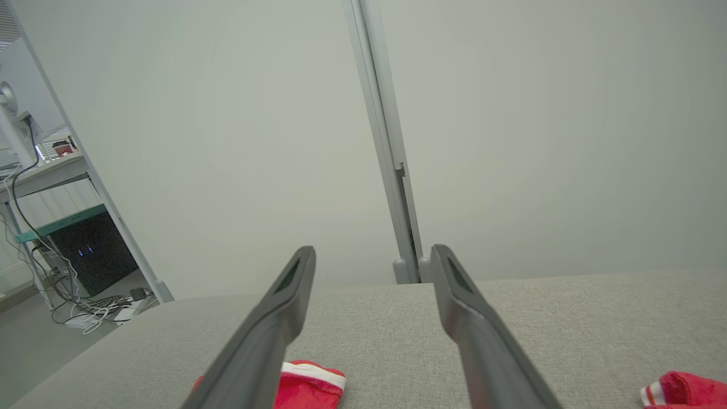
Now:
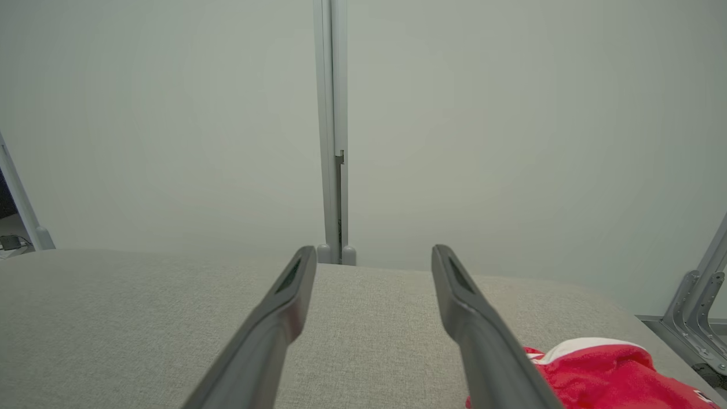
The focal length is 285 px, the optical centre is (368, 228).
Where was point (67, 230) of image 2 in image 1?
[179, 279]
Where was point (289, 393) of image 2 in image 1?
out of view
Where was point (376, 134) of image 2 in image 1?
[433, 138]
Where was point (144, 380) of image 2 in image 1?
out of view
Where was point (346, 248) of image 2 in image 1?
[422, 260]
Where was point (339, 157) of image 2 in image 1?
[399, 170]
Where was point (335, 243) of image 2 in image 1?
[409, 256]
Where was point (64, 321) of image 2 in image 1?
[187, 374]
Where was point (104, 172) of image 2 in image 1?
[199, 225]
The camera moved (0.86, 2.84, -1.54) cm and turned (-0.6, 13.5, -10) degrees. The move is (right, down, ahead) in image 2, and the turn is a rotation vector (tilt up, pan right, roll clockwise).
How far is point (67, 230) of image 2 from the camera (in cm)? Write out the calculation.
In image 1: (179, 279)
Lens distortion: too large to triangulate
Depth by eye ≈ 88.8 cm
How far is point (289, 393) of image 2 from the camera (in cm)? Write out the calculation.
In image 1: out of view, so can't triangulate
Depth by eye ≈ 24.4 cm
